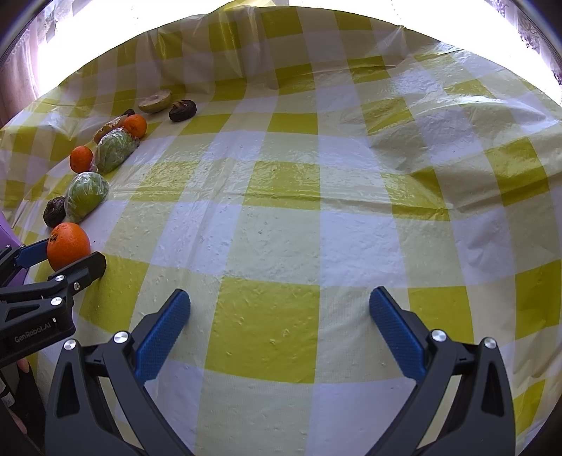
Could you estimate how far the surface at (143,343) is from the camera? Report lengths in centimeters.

5.9 cm.

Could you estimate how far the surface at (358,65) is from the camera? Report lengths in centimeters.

24.2 cm.

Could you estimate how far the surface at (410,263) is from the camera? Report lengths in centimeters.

12.7 cm.

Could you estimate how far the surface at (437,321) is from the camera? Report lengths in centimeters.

10.1 cm.

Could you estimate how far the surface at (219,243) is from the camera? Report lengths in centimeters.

13.8 cm.

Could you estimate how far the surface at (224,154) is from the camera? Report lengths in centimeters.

19.7 cm.

